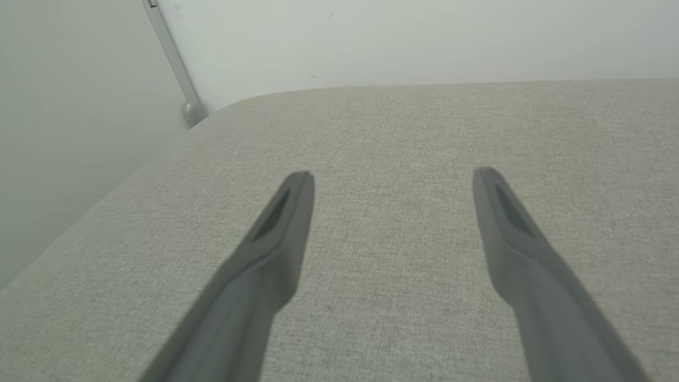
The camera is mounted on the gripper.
From the viewpoint of this shot, is pixel (76, 298) under 500 mm away? (yes/no)
Answer: Yes.
Check: pixel (213, 375) nearer than 30 mm to camera? (yes/no)
Answer: No.
How far away does pixel (351, 206) sit from the point where this was shot? A rough figure will do.
Answer: Approximately 296 mm.
Estimate the real-world distance between pixel (173, 307) and pixel (256, 4). A rough figure will do.
Answer: Approximately 599 mm.
Give me the range from the camera to pixel (173, 307). A rough figure will do.
Answer: Approximately 267 mm.
How far does the camera sit from pixel (526, 67)? A rough figure will do.
Answer: Approximately 593 mm.
How far into the scene is pixel (256, 4), counting from the camera? A rough figure will do.
Answer: Approximately 713 mm.
